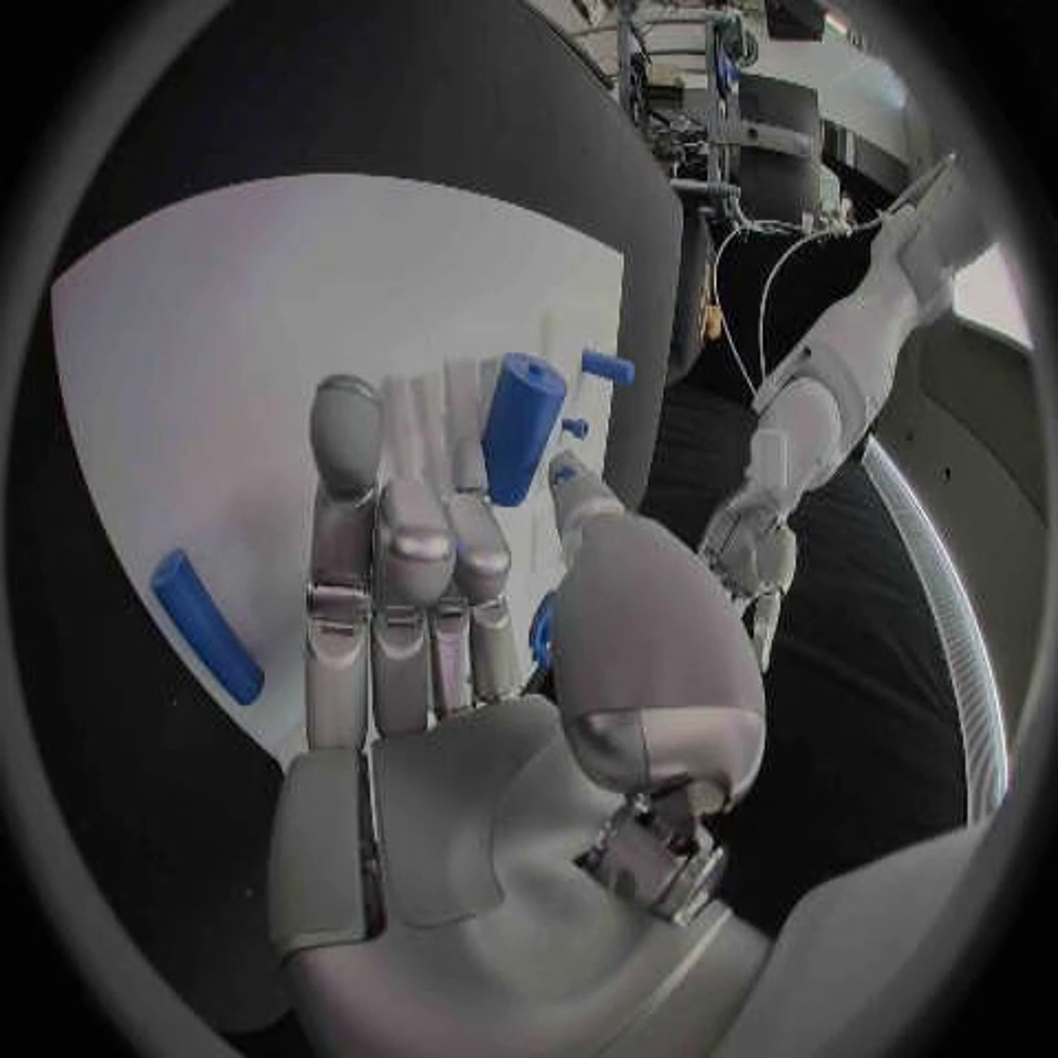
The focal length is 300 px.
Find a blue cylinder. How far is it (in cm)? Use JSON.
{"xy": [527, 402], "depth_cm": 13.1}
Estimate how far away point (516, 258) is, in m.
0.145
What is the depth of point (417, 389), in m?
0.124
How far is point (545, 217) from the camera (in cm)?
15.2
